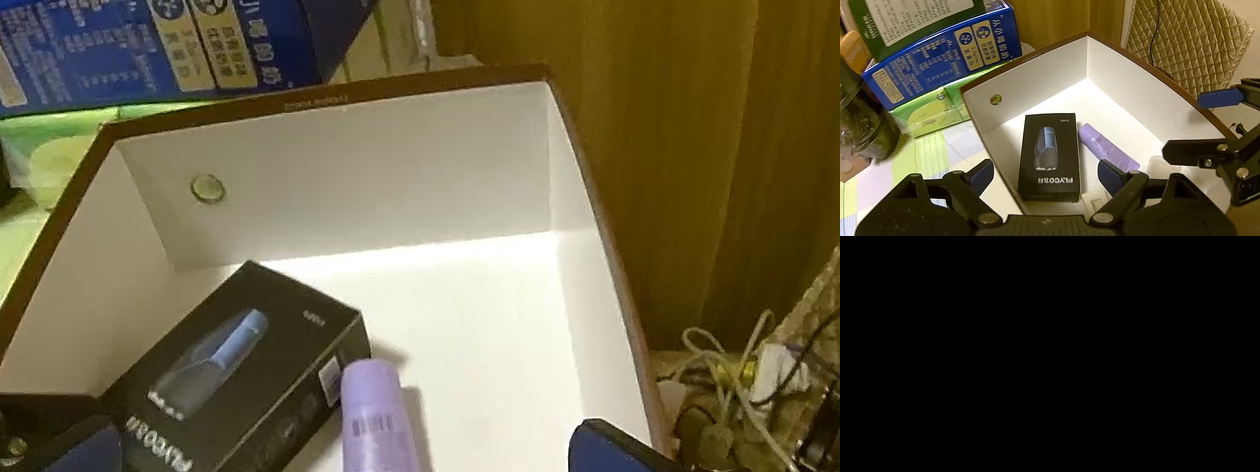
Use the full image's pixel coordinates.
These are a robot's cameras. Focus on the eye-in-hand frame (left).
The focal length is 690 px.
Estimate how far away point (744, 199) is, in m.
0.661
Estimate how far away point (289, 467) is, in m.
0.324
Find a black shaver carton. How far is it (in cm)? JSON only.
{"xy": [247, 391], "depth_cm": 30.7}
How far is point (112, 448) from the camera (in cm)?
12.1
